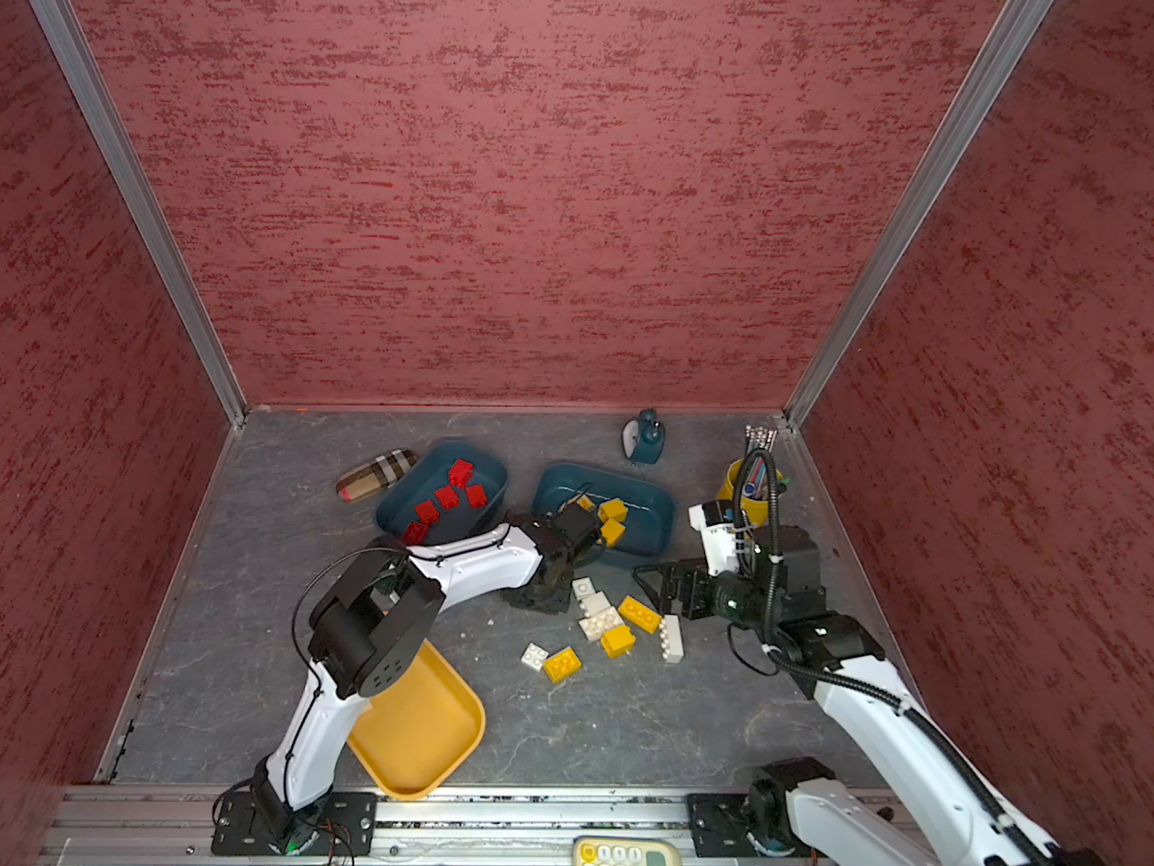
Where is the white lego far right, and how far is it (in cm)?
(670, 633), 90.5 cm
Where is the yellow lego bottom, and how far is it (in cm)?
(560, 666), 88.8 cm
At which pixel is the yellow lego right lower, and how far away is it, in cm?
(620, 641), 90.1 cm
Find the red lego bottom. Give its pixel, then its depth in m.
(461, 473), 1.110 m
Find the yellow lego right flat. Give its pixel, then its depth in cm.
(651, 621), 94.1 cm
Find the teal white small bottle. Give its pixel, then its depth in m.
(643, 436), 1.102 m
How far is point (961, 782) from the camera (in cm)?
45.2
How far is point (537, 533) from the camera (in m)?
0.713
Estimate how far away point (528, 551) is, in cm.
67.2
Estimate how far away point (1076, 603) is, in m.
0.677
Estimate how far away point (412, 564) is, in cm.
56.4
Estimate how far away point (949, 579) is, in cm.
86.3
